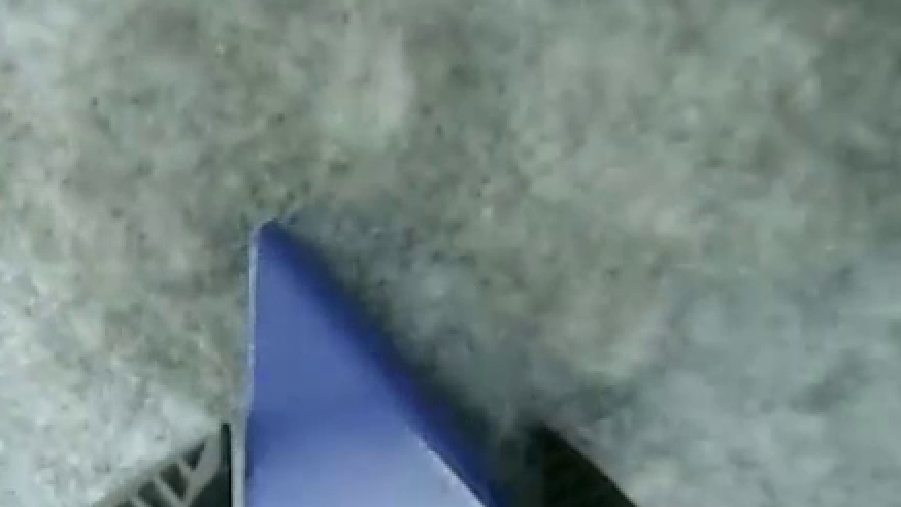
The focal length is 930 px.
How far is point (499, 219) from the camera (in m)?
0.11
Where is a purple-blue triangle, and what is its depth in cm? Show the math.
Position in the image: (365, 485)
Edges: (246, 445), (481, 455)
Size in the image = sqrt((481 - 246)^2 + (455 - 445)^2) = 235 px
Physical size: about 3.0 cm
Depth = focal length * physical size / size in the image = 930 * 3.0 / 235 = 11.9 cm
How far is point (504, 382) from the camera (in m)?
0.12
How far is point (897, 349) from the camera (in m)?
0.11
